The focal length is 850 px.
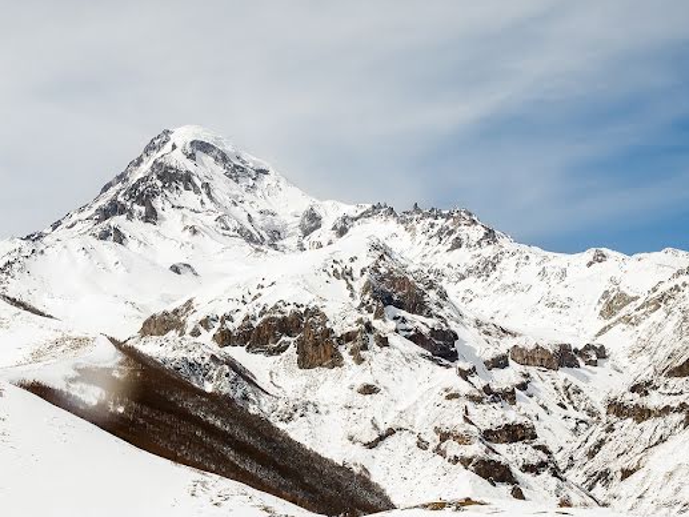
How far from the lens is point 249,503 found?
67.1m

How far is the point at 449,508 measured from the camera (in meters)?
77.0

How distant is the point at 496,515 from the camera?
6613cm

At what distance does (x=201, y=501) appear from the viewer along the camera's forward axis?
64.9 meters

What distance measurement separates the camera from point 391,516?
7186cm
